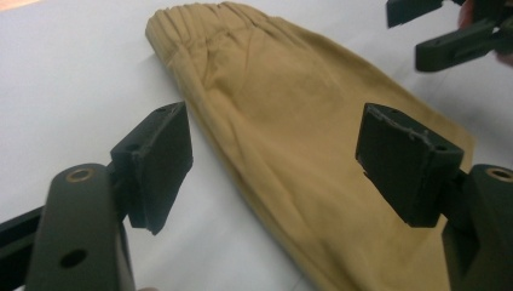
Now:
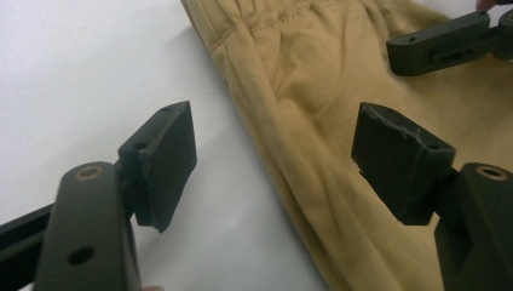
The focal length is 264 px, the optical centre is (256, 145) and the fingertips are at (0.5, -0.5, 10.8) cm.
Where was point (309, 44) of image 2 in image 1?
[225, 55]
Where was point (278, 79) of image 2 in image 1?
[207, 78]
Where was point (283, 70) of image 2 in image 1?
[210, 72]
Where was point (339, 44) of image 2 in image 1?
[245, 54]
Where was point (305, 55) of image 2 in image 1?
[223, 61]
